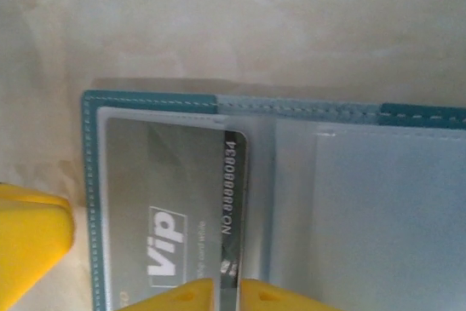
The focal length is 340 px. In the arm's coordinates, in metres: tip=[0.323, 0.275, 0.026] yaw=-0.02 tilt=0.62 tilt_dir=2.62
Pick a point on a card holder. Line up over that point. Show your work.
Card holder: at (372, 198)
Going straight down, the gripper lands at: (238, 286)
Error right in the picture ~ 0.033 m
Error up in the picture ~ 0.030 m
Picture right, in the arm's axes = (cos(yaw), sin(yaw)) = (cos(-0.02), sin(-0.02)) = (1.000, -0.020)
Picture up, in the arm's axes = (-sin(yaw), cos(yaw)) = (0.020, 1.000)
Move = error right * picture right + error up * picture up = 0.033 * (1.000, -0.020) + 0.030 * (0.020, 1.000) = (0.034, 0.029) m
Target = tip + move = (0.323, 0.275) + (0.034, 0.029) = (0.357, 0.304) m
Distance to move = sqrt(0.034**2 + 0.029**2) = 0.045 m
Lined up before moving (within 0.02 m)? 0.045 >= 0.02, so no
